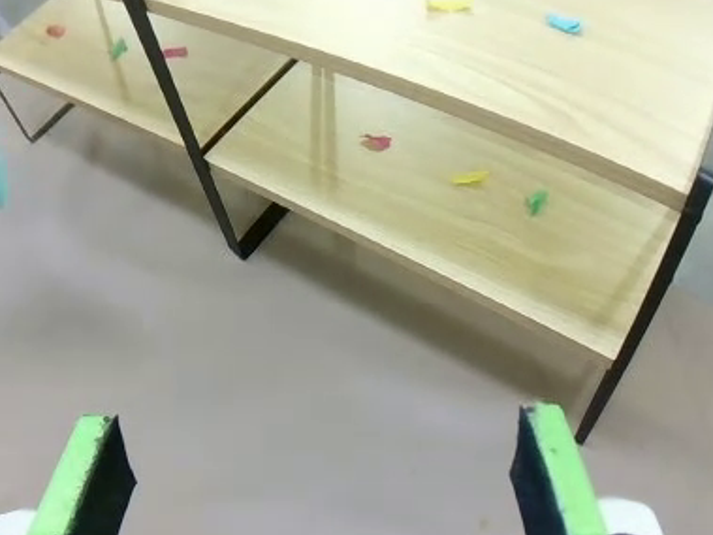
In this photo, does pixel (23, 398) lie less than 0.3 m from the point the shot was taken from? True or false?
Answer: False.
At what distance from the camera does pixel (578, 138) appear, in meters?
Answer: 0.340 m.
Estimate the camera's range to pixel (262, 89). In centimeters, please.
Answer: 64.7 cm.
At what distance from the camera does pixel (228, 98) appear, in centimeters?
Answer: 64.5 cm.
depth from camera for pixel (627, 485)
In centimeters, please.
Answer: 55.6 cm.
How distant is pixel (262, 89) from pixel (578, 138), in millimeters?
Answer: 386 mm.
